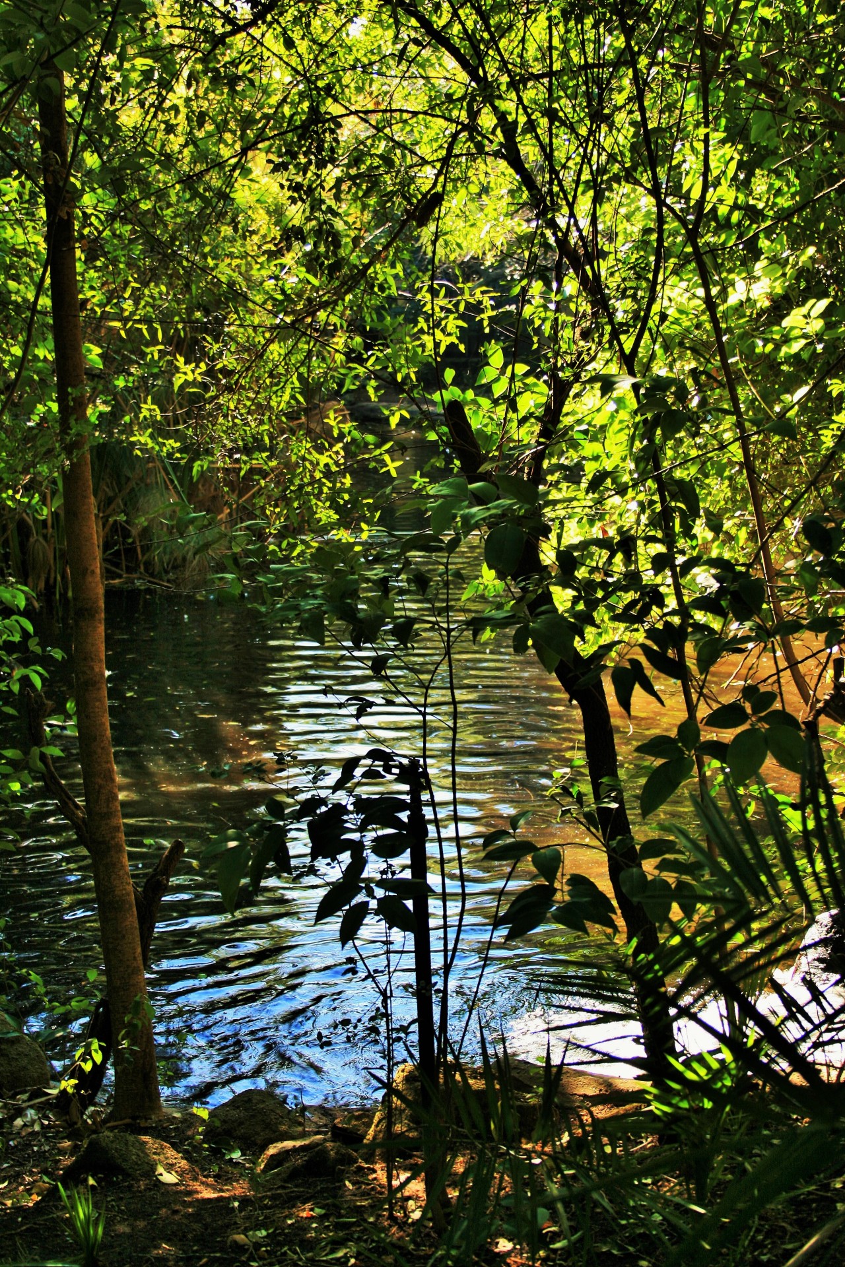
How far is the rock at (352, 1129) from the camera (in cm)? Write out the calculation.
Edges: (330, 1127), (370, 1127)
Actual size ≈ 13.4 cm
Size in pixels = 370 − 330 = 40 px
Focal length ≈ 1090 px
Distance from the camera = focal length × actual size ÷ size in pixels = 1090 × 13.4 ÷ 40 = 365.1 cm
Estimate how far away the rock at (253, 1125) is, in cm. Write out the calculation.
Edges: (208, 1139), (287, 1107)
Actual size ≈ 30.0 cm
Size in pixels = √((287 − 208)² + (1139 − 1107)²) = 85 px
Distance from the camera = focal length × actual size ÷ size in pixels = 1090 × 30.0 ÷ 85 = 384.7 cm
